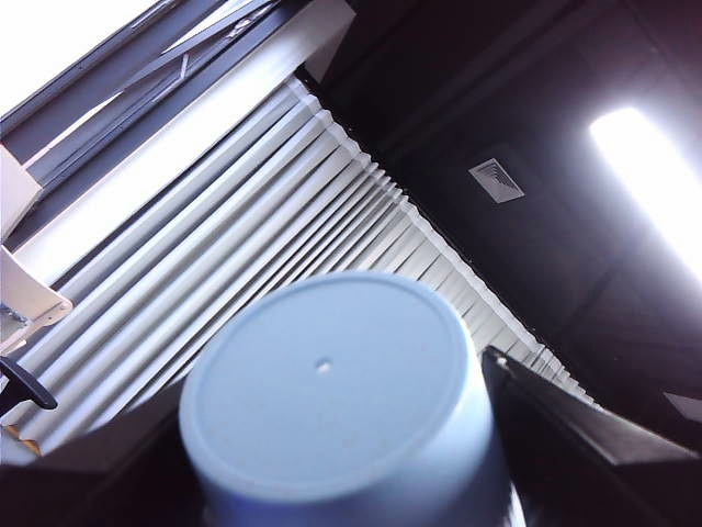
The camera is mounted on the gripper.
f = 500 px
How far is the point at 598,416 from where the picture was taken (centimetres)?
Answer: 9.3 cm
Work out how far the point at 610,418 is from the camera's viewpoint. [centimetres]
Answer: 9.2 cm
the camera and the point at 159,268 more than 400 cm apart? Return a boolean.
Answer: False
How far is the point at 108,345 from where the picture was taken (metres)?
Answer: 2.568 m
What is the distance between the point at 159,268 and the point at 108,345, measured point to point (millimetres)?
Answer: 484 mm
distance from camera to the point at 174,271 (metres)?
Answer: 2.612 m
